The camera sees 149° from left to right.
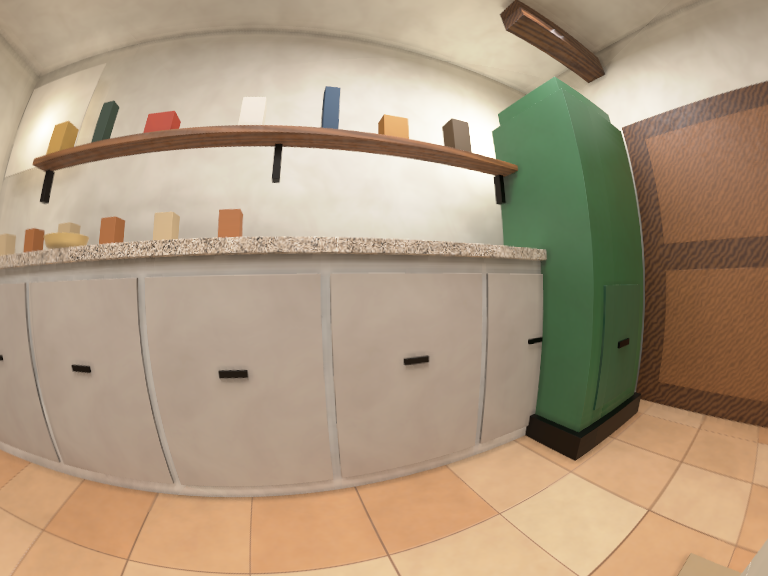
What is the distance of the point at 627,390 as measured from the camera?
1.431m

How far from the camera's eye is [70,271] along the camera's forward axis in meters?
0.749

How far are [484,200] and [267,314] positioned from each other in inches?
82.94

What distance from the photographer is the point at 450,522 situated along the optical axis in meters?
0.905

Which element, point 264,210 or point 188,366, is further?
point 264,210

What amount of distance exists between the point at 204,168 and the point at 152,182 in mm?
421

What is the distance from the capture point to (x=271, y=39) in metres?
1.761

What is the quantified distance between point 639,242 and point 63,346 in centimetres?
332.0

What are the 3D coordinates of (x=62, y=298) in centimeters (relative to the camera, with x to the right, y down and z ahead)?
(-140.9, 4.6, 72.1)

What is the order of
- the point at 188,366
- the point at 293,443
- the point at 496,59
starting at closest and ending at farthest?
the point at 188,366 → the point at 293,443 → the point at 496,59

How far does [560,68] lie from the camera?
2092 millimetres

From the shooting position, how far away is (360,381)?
46.60 inches

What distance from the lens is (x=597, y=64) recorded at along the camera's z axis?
5.398 feet

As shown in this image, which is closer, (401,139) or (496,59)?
(401,139)

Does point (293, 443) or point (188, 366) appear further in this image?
point (293, 443)

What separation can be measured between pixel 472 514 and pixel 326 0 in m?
3.392

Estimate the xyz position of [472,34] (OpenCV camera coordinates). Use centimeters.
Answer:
(80.8, -231.4, 188.0)

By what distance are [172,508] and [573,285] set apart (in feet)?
7.387

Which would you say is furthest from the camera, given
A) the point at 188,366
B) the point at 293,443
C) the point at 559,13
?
the point at 559,13

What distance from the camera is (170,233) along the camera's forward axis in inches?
41.19

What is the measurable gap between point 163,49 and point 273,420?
3.051m

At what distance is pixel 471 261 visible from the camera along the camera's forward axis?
1.383 meters

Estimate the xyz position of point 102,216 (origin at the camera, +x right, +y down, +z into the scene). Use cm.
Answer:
(-205.5, -52.2, 138.7)
